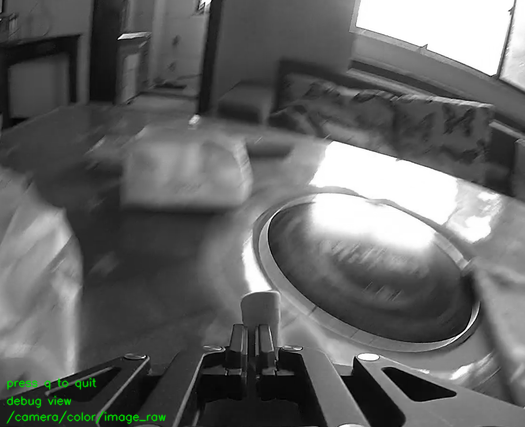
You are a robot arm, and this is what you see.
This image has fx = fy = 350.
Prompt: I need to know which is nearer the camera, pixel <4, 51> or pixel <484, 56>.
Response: Pixel <4, 51>.

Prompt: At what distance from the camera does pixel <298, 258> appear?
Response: About 31 cm.

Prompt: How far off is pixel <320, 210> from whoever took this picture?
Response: About 39 cm.

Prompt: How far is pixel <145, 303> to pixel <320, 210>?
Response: About 23 cm.

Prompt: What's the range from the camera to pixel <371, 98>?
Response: About 174 cm.

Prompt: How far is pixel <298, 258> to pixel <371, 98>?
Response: About 167 cm.

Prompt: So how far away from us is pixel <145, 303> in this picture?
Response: About 23 cm.

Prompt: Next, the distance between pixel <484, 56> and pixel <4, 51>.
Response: About 336 cm.

